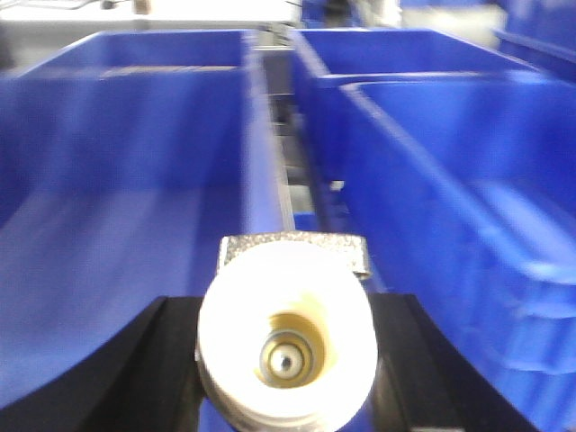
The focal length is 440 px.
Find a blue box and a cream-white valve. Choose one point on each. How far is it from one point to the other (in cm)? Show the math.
Blue box: at (130, 170), depth ≈ 60.6 cm
Cream-white valve: at (286, 353), depth ≈ 9.6 cm
Gap across the image ≈ 21.4 cm
Depth gap = 60.6 − 9.6 = 51.0 cm
Distance = √(gap across the image² + depth gap²) = √(21.4² + 51.0²) = 55.3 cm
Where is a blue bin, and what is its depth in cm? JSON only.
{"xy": [333, 58], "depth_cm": 94.3}
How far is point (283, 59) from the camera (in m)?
0.989
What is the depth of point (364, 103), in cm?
52.0
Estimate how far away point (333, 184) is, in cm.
66.6
